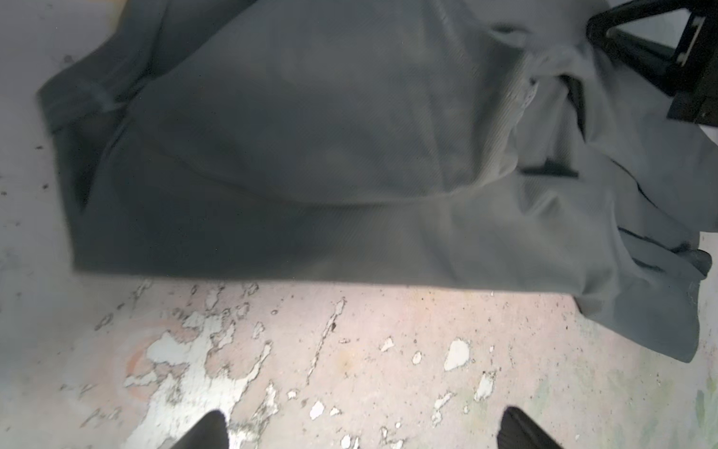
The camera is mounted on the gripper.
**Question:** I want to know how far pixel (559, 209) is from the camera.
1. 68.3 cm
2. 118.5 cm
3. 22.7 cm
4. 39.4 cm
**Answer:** 3

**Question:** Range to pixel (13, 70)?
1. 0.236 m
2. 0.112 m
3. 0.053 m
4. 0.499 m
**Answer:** 2

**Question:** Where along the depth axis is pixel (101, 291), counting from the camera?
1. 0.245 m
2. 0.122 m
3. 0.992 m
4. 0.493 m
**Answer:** 2

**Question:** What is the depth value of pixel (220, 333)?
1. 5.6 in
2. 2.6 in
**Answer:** 1

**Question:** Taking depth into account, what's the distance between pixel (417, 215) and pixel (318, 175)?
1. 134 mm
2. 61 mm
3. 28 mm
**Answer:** 2

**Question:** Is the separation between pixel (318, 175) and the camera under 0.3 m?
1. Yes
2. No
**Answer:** 1

